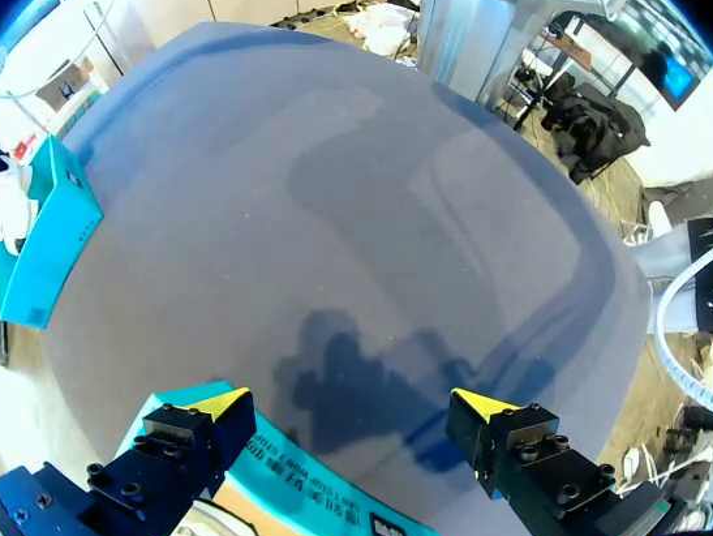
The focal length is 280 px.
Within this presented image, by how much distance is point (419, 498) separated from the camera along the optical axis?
10.02 inches

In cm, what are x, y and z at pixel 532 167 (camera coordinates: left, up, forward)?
(-32.0, 19.0, 40.7)

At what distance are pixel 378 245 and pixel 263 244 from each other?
14.8 cm

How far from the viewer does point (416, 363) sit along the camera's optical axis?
308 mm

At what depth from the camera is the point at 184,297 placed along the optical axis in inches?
12.59

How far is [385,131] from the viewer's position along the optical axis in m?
0.407

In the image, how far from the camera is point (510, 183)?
39.1 cm

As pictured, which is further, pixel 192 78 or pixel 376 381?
pixel 192 78

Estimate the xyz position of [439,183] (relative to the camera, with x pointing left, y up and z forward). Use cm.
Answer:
(-12.2, 12.6, 38.1)

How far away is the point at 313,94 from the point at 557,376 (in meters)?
0.619

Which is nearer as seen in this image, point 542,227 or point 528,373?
point 528,373

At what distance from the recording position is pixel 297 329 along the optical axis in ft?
1.034

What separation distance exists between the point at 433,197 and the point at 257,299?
0.274 meters

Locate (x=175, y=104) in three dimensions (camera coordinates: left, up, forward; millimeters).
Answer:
(398, 375, 437)

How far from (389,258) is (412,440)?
0.748 feet

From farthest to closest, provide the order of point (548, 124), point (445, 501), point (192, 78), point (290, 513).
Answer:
point (548, 124) > point (192, 78) > point (445, 501) > point (290, 513)

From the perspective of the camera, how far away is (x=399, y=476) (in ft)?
0.869

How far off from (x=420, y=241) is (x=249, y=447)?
1.012 ft

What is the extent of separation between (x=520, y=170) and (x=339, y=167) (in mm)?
313

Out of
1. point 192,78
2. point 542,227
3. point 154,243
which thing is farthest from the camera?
point 192,78

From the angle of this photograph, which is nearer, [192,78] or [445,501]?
[445,501]

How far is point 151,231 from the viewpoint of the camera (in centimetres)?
34.7

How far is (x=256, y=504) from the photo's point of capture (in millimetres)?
137
